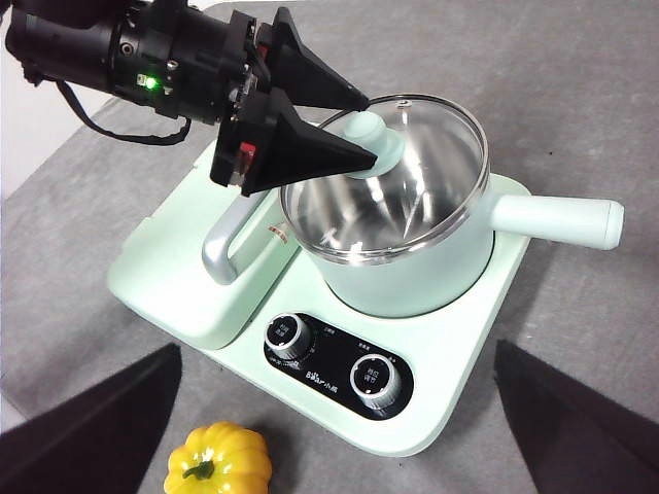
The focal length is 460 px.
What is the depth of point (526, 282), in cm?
40.7
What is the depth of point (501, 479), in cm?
32.9
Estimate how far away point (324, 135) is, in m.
0.282
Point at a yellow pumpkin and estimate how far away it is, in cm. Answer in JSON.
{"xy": [222, 458], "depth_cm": 35.1}
